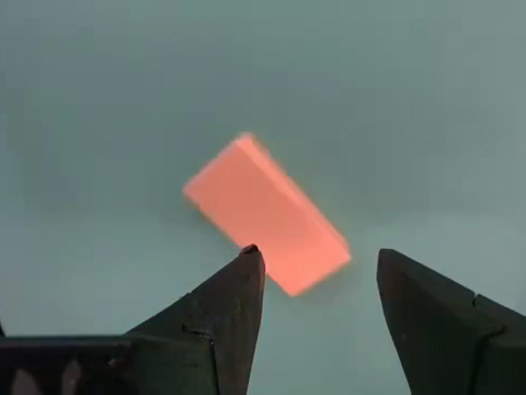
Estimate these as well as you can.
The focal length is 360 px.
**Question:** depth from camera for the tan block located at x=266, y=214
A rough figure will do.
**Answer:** From the lens, the tan block located at x=266, y=214 is about 14 cm away.

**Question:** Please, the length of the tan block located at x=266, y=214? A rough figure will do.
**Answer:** Measured end to end, the tan block located at x=266, y=214 is approximately 6 cm.

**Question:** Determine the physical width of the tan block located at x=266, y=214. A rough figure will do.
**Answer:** The real-world width of the tan block located at x=266, y=214 is close to 3 cm.

